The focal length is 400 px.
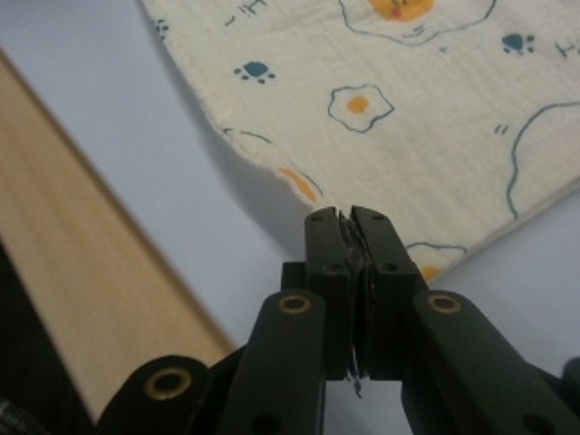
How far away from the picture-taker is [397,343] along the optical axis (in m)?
0.076

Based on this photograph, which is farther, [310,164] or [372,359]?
[310,164]

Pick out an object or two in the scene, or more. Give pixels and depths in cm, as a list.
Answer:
- cloth (432,109): 17.5 cm

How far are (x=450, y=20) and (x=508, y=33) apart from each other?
0.030m

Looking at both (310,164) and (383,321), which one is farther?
(310,164)

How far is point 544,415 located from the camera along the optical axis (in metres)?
0.045

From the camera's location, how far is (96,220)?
179 millimetres

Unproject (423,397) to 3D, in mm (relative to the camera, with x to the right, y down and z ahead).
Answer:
(22, 30, 64)

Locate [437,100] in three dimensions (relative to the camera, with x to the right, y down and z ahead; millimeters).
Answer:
(68, -53, 177)

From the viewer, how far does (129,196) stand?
6.89 inches

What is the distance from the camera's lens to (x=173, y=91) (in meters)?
0.206

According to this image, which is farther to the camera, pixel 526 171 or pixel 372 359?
pixel 526 171

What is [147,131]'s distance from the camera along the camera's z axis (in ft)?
0.630

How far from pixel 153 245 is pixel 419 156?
117mm

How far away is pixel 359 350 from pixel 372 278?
0.63 inches

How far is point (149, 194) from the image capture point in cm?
17.5

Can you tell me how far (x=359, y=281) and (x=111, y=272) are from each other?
12.1 cm

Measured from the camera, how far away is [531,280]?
0.134 meters
